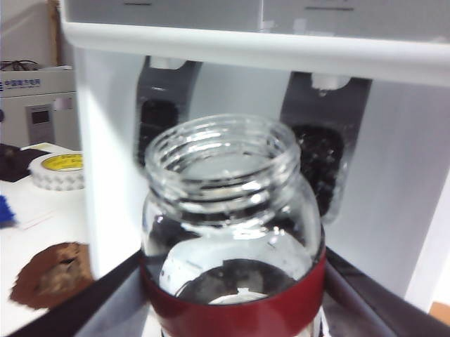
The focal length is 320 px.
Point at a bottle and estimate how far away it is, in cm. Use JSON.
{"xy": [233, 265], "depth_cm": 8.0}
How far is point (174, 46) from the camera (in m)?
0.170
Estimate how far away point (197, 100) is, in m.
0.220
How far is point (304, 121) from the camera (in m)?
0.167
